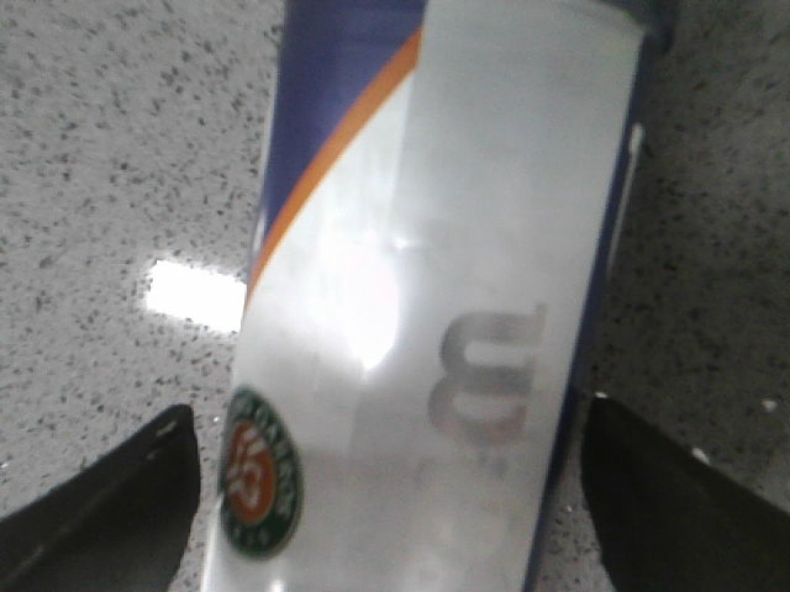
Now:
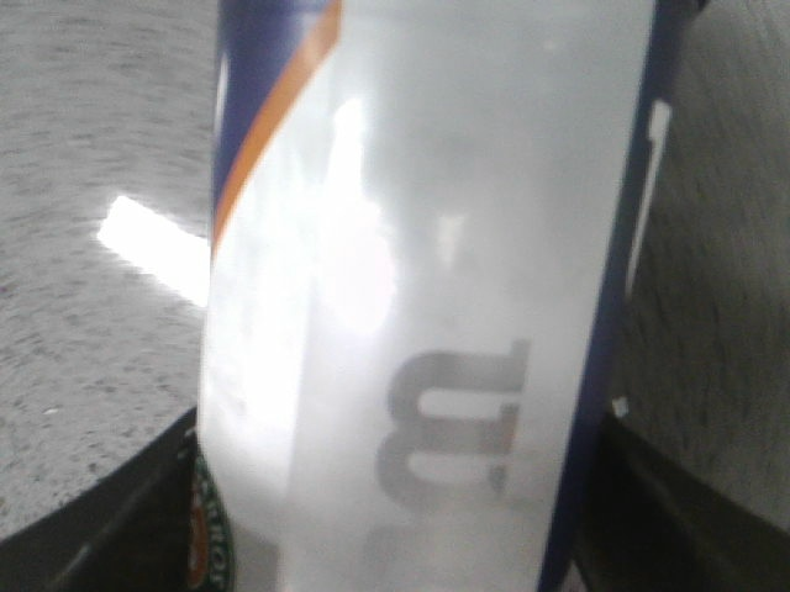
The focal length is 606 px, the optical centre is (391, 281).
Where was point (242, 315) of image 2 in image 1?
moved
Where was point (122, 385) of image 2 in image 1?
[61, 417]
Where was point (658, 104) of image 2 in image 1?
moved
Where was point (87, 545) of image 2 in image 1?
on the gripper
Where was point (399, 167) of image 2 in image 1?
moved
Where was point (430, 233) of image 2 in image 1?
moved
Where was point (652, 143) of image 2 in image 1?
moved
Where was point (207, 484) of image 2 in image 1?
on the gripper
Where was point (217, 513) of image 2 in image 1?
on the gripper
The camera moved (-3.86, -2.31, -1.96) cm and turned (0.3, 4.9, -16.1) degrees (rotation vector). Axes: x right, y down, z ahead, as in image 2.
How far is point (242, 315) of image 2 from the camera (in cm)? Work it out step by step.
Match in image 1: it moved, so can't triangulate
Depth by eye ~ 8.1 cm
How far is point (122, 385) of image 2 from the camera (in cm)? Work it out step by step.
Match in image 1: (61, 417)
Lens distortion: small
Without the rotation = (61, 417) rotated by (-0.3, -4.9, 16.1) degrees = (-37, 318)
Shift in x = -37 - 122 = -159 px
Pixels from centre = -37 - 391 = -428 px
Depth = (focal length * move right - pixels from centre * move ahead) / shift = (606 * (-3.86) - (-428) * (-1.96)) / (-159) = (-2339.16 - 838.88) / (-159) = -3178.04 / (-159) = 20.0 cm
